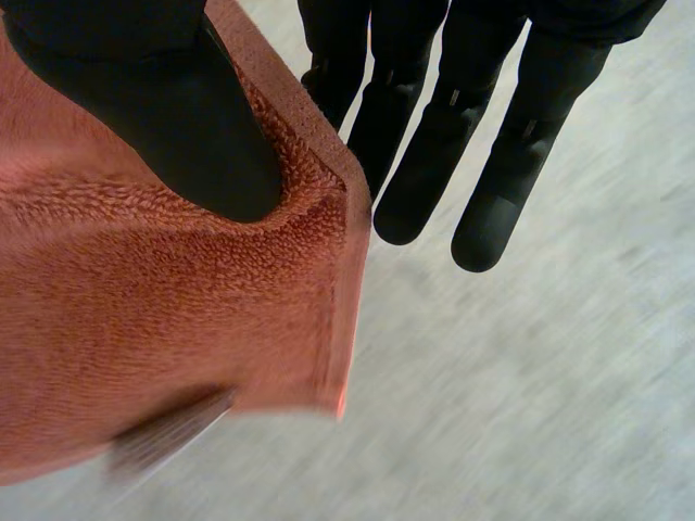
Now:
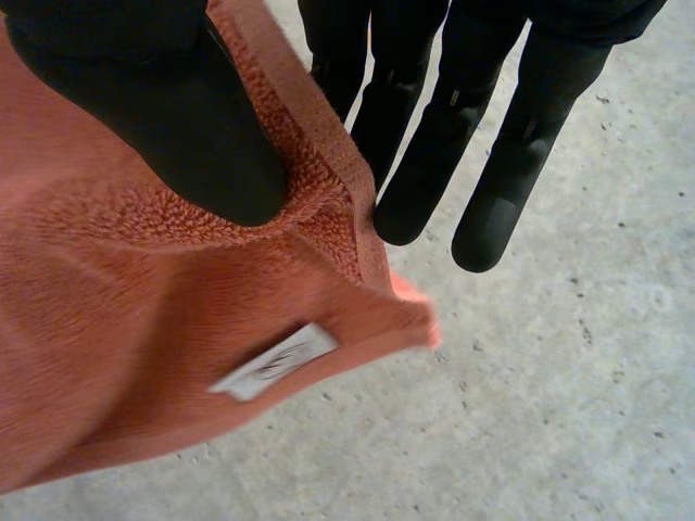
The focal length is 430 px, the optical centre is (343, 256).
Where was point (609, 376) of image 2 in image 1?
[672, 350]
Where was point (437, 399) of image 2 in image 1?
[498, 387]
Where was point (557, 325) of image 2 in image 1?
[613, 302]
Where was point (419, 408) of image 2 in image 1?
[481, 398]
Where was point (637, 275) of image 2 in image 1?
[690, 244]
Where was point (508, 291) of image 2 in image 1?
[559, 272]
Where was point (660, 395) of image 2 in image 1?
out of view
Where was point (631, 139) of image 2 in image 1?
[669, 107]
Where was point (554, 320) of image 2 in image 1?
[609, 298]
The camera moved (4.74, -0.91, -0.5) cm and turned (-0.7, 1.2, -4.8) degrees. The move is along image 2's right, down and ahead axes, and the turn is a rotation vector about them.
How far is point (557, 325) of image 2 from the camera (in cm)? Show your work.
In image 1: (613, 302)
Lens distortion: small
Without the rotation = (613, 302) rotated by (0.7, -1.2, 4.8) degrees = (596, 318)
Disparity in x = 596 - 557 = 39 px
Pixels from centre = 596 - 343 = 253 px
Depth = (focal length × move right - pixels from centre × move ahead) / disparity = (430 × 4.74 - 253 × (-0.5)) / 39 = (2038.2 - (-126.5)) / 39 = 2164.7 / 39 = 55.5 cm
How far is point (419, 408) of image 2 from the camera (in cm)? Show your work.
In image 1: (481, 398)
Lens distortion: small
Without the rotation = (481, 398) rotated by (0.7, -1.2, 4.8) degrees = (459, 402)
Disparity in x = 459 - 419 = 40 px
Pixels from centre = 459 - 343 = 116 px
Depth = (focal length × move right - pixels from centre × move ahead) / disparity = (430 × 4.74 - 116 × (-0.5)) / 40 = (2038.2 - (-58)) / 40 = 2096.2 / 40 = 52.4 cm
